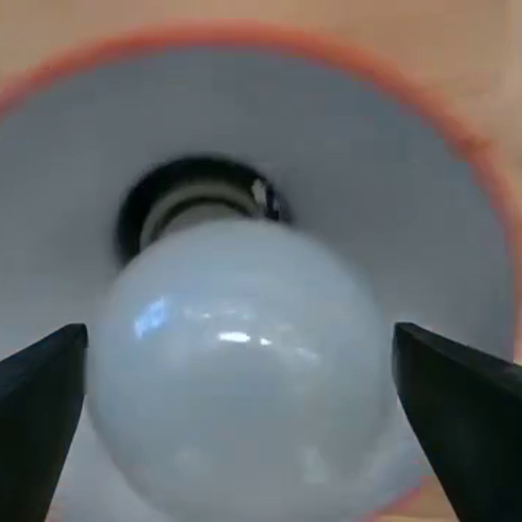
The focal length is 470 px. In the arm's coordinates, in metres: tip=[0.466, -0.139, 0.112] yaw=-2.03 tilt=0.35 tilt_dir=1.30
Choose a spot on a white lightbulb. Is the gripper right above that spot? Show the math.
White lightbulb: at (231, 341)
Going straight down, the gripper lands at: (241, 341)
Error right in the image ≈ 0.000 m
Error up in the image ≈ 0.007 m
Image right, in the arm's axes = (cos(yaw), sin(yaw)) = (cos(-2.03), sin(-2.03)) = (-0.443, -0.896)
Image up, in the arm's axes = (-sin(yaw), cos(yaw)) = (0.896, -0.443)
Move = error right * image right + error up * image up = 0.000 * (-0.443, -0.896) + 0.007 * (0.896, -0.443) = (0.006, -0.003) m
New position = tip + move = (0.466, -0.139) + (0.006, -0.003) = (0.472, -0.142) m
Length of the move = sqrt(0.006^2 + (-0.003)^2) = 0.007 m
Lined up (within 0.02 m)? 0.007 < 0.02, so yes
